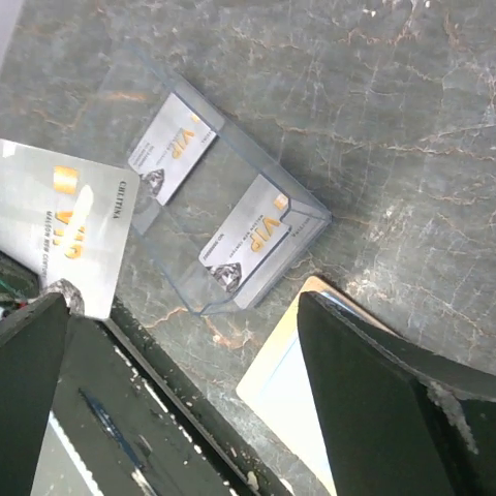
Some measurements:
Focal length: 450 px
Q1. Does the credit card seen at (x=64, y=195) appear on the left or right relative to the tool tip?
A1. left

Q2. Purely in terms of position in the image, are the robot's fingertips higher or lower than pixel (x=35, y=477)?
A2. higher

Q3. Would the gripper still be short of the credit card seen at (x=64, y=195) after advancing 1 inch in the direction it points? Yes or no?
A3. yes

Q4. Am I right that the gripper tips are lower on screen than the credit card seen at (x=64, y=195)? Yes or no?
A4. yes

